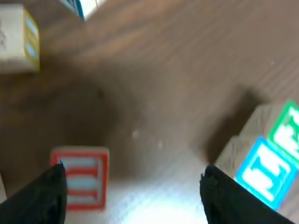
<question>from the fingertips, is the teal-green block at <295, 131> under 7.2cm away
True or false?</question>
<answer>false</answer>
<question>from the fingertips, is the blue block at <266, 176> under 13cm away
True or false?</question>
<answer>true</answer>
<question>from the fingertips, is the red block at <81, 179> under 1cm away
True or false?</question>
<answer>false</answer>
